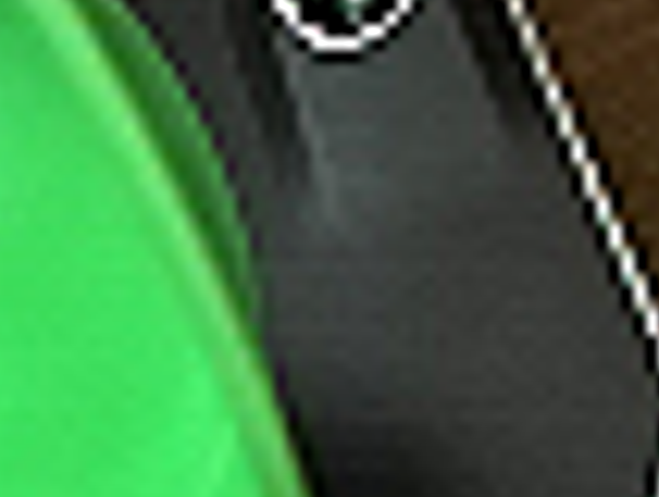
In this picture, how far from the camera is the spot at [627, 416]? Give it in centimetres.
41.4 cm
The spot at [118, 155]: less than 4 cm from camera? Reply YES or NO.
NO
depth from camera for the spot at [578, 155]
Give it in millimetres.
448 mm
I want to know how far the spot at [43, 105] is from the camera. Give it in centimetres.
15.3 cm
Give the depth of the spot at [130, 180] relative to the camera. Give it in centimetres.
9.3 cm
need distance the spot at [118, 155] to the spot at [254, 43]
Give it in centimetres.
39.4 cm
